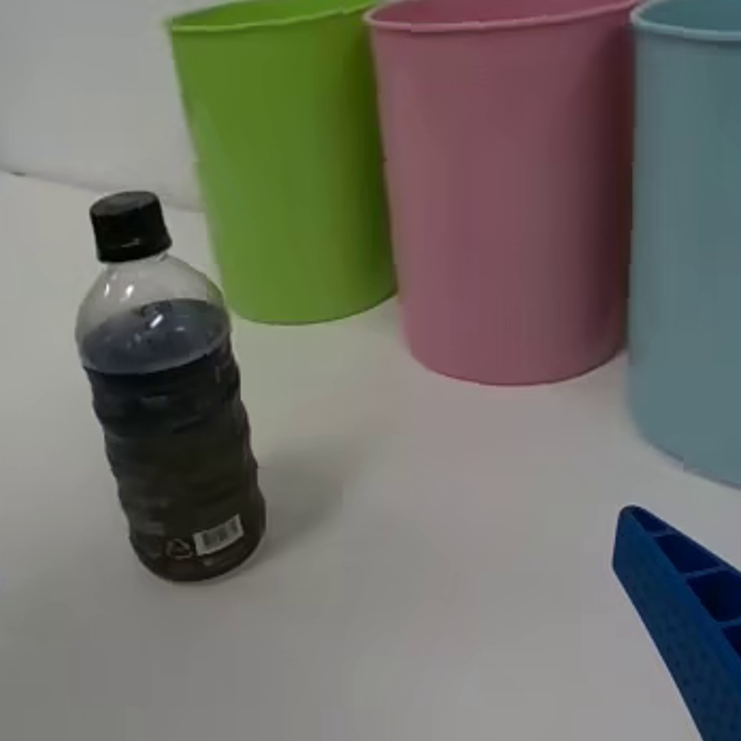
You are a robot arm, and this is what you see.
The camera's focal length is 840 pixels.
> How wide does the hand have to open to take the bottle?
6.6 centimeters.
> How far does the bottle lie from the point of view of this shot?
35.8 centimeters.
> Give the true size of the bottle along its longest axis.
18.6 centimeters.
